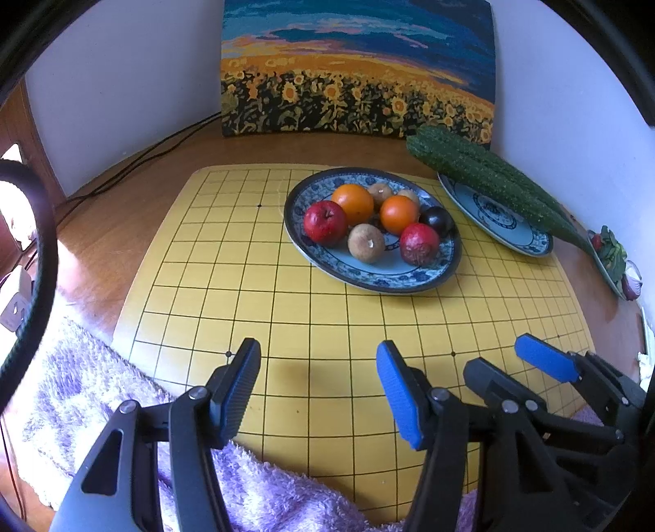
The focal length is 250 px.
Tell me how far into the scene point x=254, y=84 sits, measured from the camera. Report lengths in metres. 0.274
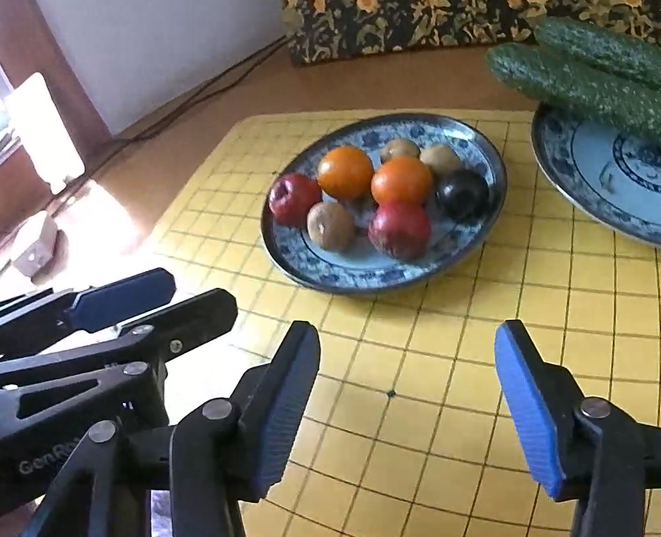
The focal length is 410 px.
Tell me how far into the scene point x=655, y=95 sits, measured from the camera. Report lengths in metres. 0.156
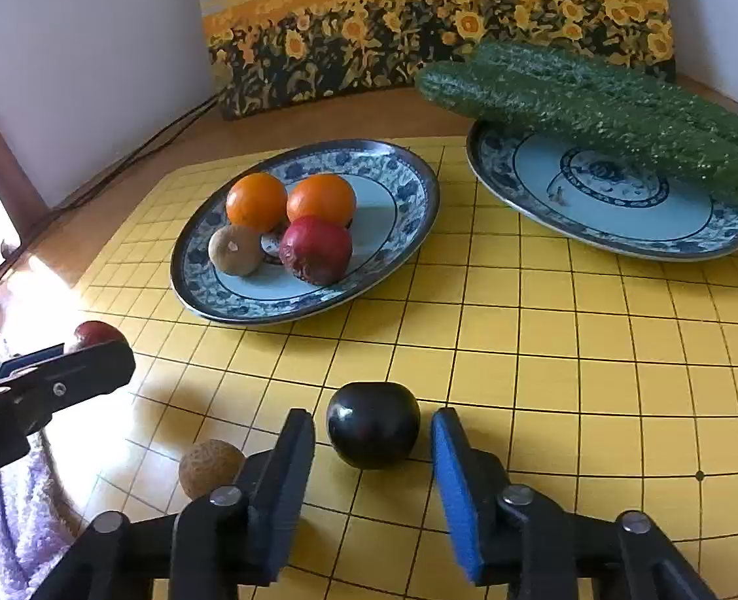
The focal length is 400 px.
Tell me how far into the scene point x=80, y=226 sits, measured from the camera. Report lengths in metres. 0.339
